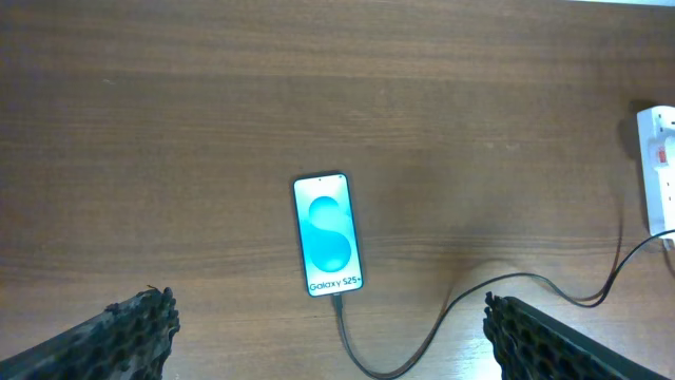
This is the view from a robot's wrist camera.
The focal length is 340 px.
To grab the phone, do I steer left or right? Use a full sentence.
The side of the gripper that the phone is on is the left.
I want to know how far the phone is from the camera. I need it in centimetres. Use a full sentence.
The depth at the phone is 46.1 centimetres.
